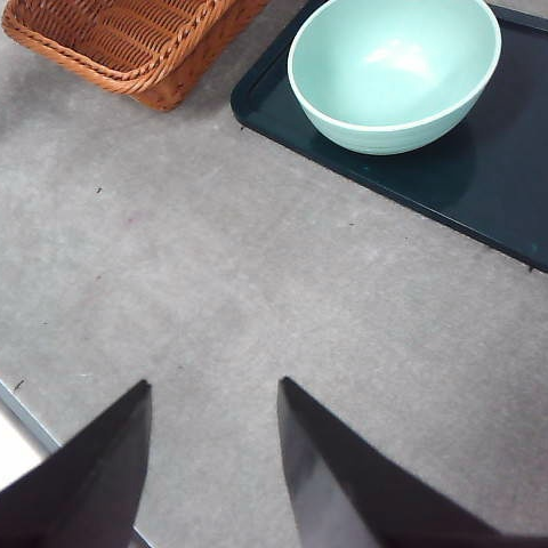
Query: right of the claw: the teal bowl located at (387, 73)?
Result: yes
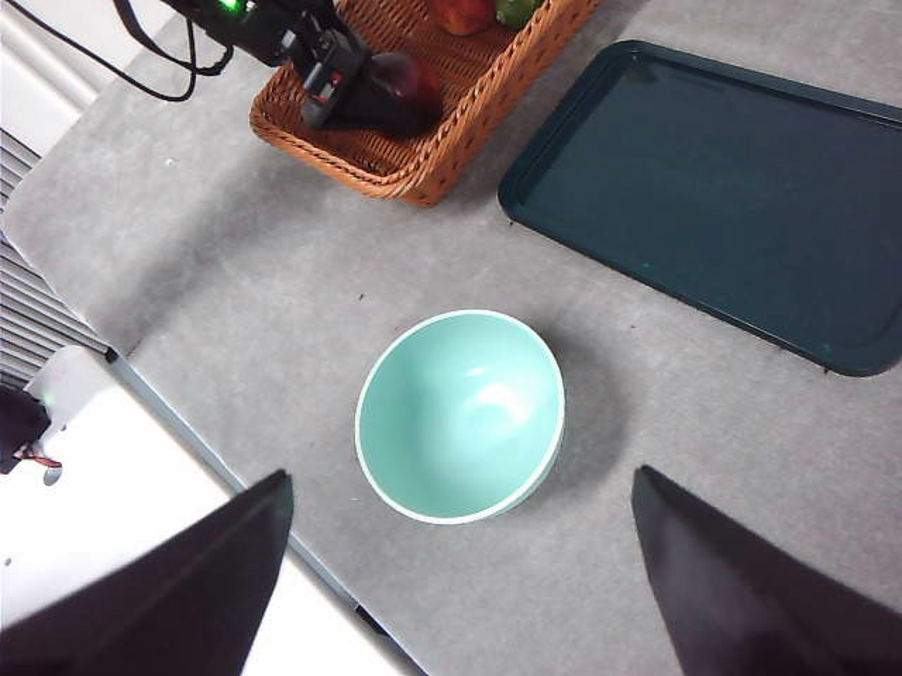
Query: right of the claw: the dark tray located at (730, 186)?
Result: yes
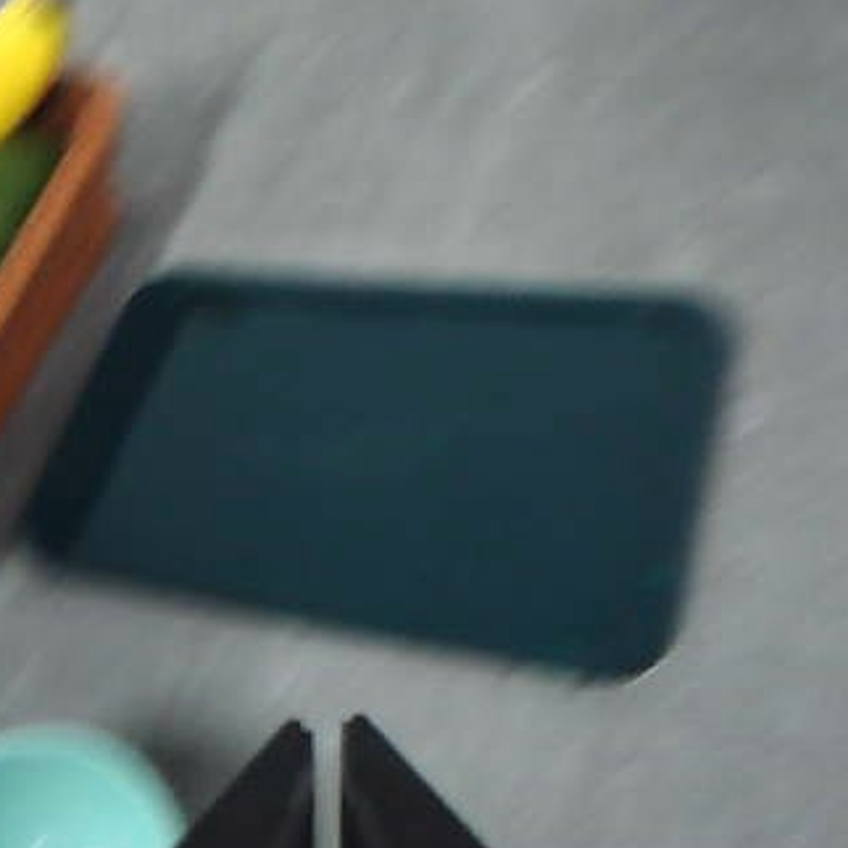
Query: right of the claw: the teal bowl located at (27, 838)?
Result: no
